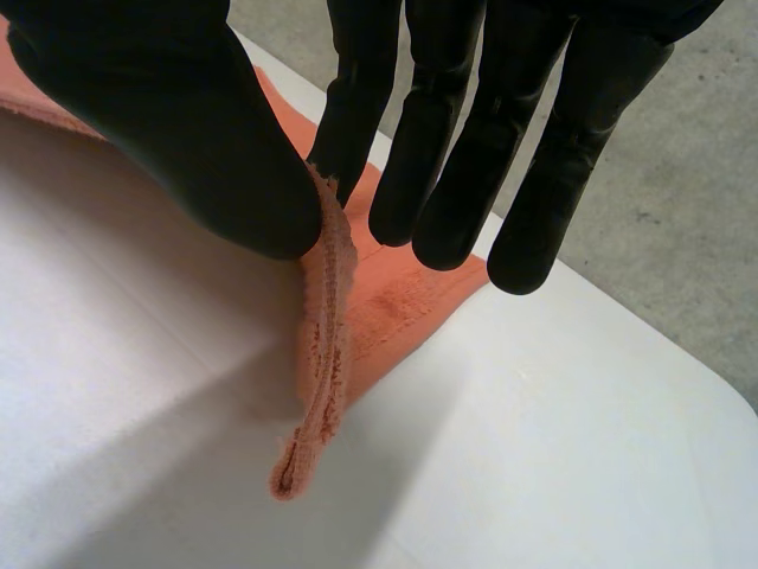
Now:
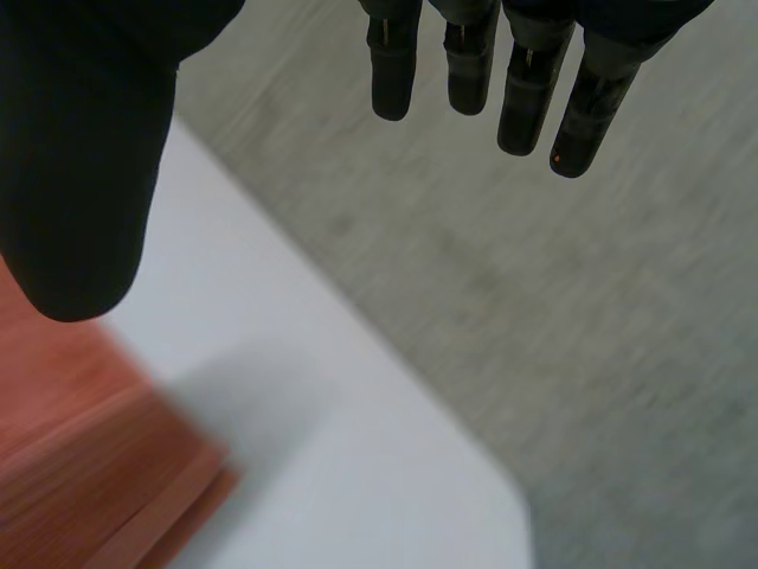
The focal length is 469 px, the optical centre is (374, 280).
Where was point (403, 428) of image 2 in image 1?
[604, 325]
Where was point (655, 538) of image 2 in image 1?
out of view
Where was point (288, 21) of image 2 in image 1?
out of view
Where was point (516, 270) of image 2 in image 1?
[697, 153]
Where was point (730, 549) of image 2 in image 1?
out of view
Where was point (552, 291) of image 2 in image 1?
[745, 165]
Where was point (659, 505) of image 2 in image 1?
out of view
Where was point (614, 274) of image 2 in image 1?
out of view
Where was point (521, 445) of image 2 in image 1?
[731, 339]
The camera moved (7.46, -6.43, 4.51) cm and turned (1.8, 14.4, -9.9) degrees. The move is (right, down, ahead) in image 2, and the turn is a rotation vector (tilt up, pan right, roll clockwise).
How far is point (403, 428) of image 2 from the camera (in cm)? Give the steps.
Match in image 1: (604, 325)
Lens distortion: small
Corrected for the turn = (604, 325) rotated by (-1.8, -14.4, 9.9) degrees = (461, 362)
Parallax in y = 362 − 428 = -66 px
Pixels from centre = 362 − 280 = 82 px
Depth = (focal length × move down − pixels from centre × move ahead) ÷ parallax = (469 × (-6.43) − 82 × 4.51) ÷ (-66) = (-3015.67 − 369.82) ÷ (-66) = -3385.49 ÷ (-66) = 51.3 cm
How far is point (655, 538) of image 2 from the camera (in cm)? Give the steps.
Match in image 1: out of view, so can't triangulate
Depth by eye ≈ 59.7 cm
